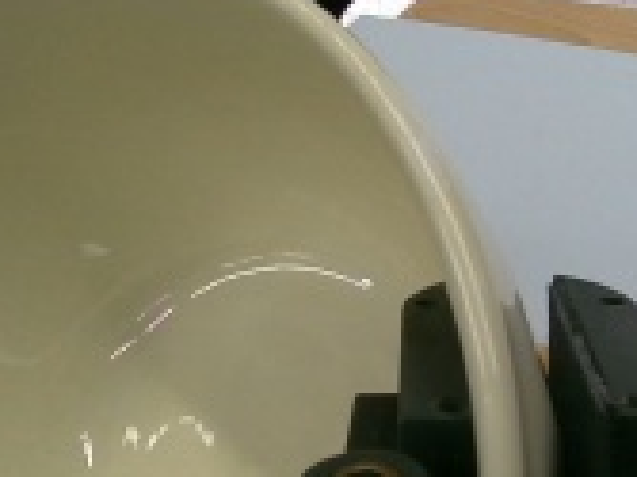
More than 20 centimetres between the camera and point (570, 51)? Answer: Yes.
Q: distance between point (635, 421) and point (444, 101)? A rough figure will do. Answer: 39 centimetres.
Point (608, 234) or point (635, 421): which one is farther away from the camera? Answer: Point (608, 234).
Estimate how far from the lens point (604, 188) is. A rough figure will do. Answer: 35 centimetres.
